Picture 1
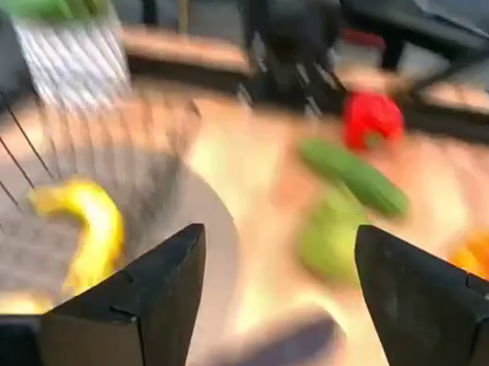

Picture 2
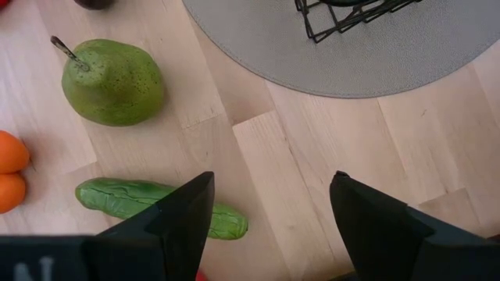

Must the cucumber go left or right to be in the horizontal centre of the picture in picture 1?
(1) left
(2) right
(1)
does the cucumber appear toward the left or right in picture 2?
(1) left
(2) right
(1)
